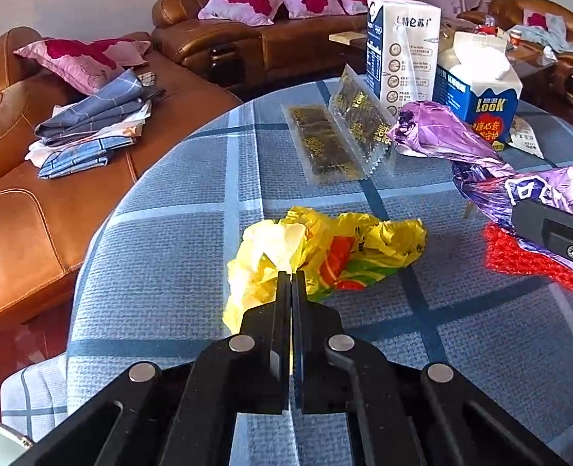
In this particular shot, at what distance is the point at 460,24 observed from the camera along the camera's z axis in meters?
1.360

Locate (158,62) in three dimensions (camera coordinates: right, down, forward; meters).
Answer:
(-0.647, -0.837, 1.330)

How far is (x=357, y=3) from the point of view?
6.196 ft

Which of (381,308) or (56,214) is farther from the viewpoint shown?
(56,214)

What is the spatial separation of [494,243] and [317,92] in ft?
0.838

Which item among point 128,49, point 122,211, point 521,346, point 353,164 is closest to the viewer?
point 521,346

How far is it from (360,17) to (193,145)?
220.0 cm

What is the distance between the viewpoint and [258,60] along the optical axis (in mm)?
1597

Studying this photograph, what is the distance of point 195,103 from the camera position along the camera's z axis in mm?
826

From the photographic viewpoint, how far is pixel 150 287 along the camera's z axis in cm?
17.4

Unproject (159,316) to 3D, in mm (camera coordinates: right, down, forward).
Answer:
(-69, 47, 162)

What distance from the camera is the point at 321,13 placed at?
1.818 m

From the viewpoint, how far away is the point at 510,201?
12.0 cm

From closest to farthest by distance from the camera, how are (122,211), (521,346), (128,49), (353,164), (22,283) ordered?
(521,346)
(122,211)
(353,164)
(22,283)
(128,49)

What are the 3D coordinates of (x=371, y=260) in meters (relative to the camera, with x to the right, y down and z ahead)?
(0.042, 0.014, 0.153)

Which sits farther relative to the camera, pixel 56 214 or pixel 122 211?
pixel 56 214

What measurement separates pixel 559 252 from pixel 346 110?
22.6 cm

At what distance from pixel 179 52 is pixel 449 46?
1.561 meters

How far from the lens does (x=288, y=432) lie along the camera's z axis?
0.401ft

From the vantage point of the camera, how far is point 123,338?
15.0 cm

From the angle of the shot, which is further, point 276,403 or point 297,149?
point 297,149

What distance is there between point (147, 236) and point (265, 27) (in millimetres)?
1816

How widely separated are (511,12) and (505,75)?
11.187 feet
